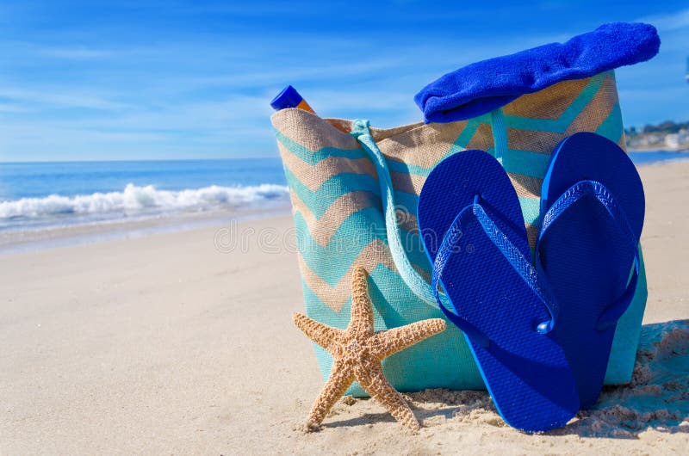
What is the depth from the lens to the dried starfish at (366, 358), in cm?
91.3
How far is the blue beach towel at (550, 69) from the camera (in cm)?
93.2
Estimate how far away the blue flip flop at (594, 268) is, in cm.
89.9
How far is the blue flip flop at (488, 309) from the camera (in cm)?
88.0
